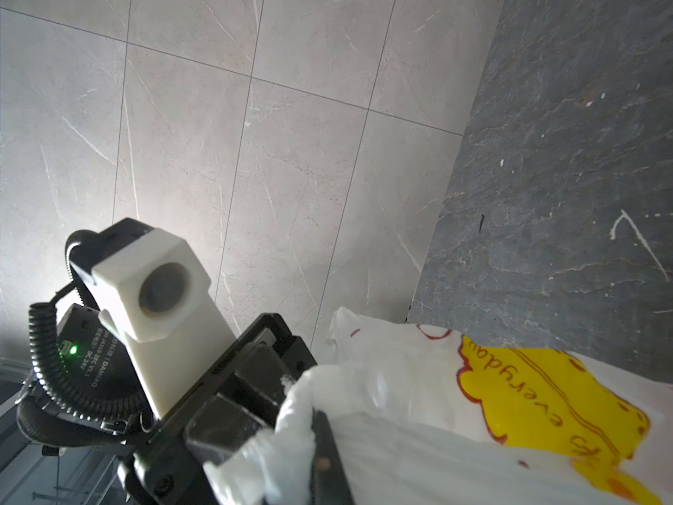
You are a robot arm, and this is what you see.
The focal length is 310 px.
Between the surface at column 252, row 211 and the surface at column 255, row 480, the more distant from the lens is the surface at column 252, row 211.
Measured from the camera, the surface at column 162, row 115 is 607 millimeters away.
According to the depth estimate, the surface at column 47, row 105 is 583 millimeters from the camera.
